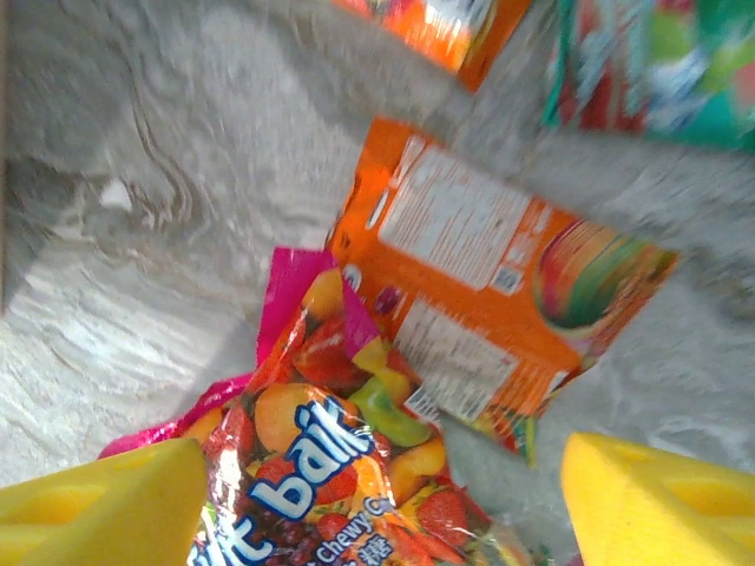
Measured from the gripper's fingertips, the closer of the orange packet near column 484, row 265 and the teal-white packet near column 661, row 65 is the orange packet.
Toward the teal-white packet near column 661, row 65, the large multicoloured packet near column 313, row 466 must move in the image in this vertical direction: up.
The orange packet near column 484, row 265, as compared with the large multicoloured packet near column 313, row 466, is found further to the right in the image.
